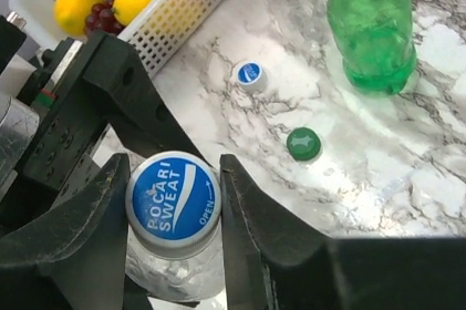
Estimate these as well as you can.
Question: If the blue-and-white cap seen at column 173, row 196 slides left in the image, does the sideways gap between it and the green bottle seen at column 370, row 11 get smaller?
A: no
B: yes
Answer: A

Question: Is pulling the green cap seen at column 303, row 143 to the right in the photo a way to move it away from the blue-and-white cap seen at column 173, row 196?
A: yes
B: no
Answer: A

Question: If a background remover erased everything farther away than the nearer of the green cap seen at column 303, row 143 and the blue-and-white cap seen at column 173, row 196, would the green cap seen at column 303, row 143 be erased?
A: yes
B: no
Answer: A

Question: With a depth crop keeping only points farther than some threshold, which of the blue-and-white cap seen at column 173, row 196 or the green cap seen at column 303, row 143 could be kept while the other is removed?
A: the blue-and-white cap
B: the green cap
Answer: B

Question: Reading the picture downward from its upper edge, which comes last, the green cap seen at column 303, row 143 or the green bottle seen at column 370, row 11?
A: the green bottle
B: the green cap
Answer: B

Question: Were the photo printed and hung upside down on a wall, which of the blue-and-white cap seen at column 173, row 196 or the green bottle seen at column 370, row 11 would be seen nearer the floor?
A: the green bottle
B: the blue-and-white cap
Answer: A

